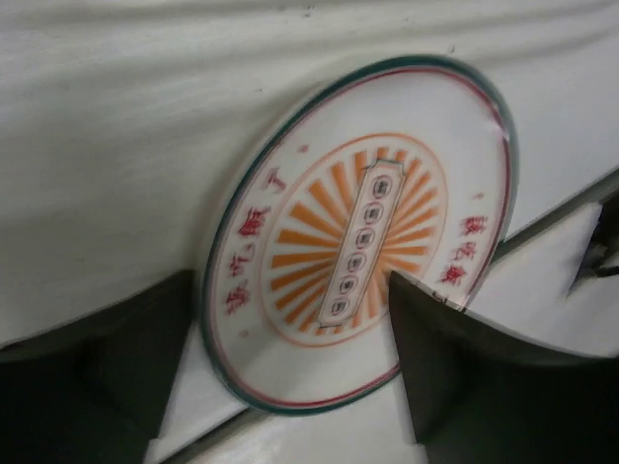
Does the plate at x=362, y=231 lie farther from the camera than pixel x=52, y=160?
Yes

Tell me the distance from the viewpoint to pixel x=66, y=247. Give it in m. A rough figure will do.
Around 0.12 m

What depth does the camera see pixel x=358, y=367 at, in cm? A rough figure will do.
Around 22 cm

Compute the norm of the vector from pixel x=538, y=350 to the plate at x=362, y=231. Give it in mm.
Around 113 mm

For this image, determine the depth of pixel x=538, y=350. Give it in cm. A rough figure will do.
Around 7 cm

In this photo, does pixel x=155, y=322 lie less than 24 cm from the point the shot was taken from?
Yes

